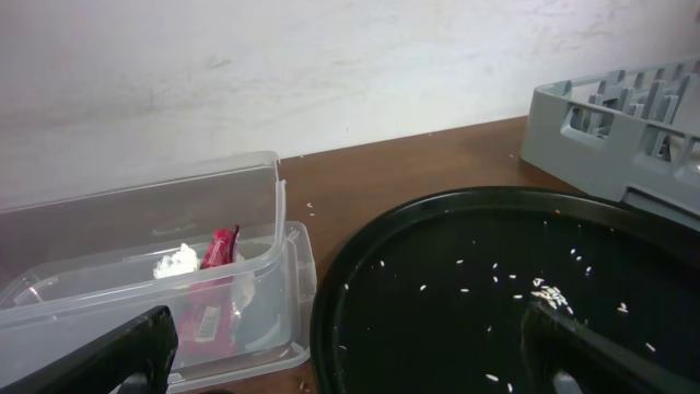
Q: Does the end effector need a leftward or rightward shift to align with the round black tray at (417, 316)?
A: The round black tray? right.
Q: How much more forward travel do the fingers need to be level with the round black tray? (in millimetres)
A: 154 mm more.
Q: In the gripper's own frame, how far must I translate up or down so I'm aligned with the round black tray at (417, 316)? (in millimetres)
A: It's 149 mm down in the gripper's frame.
